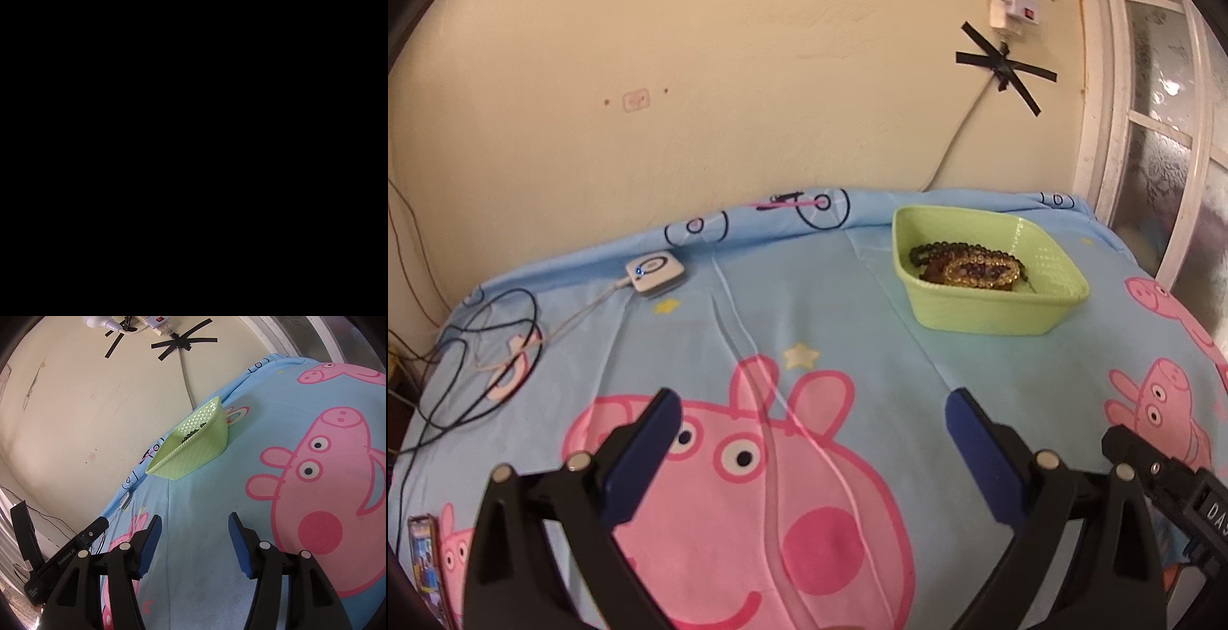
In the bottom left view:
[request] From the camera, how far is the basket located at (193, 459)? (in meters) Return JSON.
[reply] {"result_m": 0.227}
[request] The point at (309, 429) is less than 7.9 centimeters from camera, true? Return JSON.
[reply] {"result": false}
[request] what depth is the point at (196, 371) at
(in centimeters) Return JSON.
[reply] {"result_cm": 36.8}
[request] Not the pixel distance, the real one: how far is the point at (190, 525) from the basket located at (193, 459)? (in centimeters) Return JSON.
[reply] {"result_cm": 10.3}
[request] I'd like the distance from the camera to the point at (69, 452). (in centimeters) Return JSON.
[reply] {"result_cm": 42.9}
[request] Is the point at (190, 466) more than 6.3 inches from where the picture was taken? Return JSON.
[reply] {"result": true}
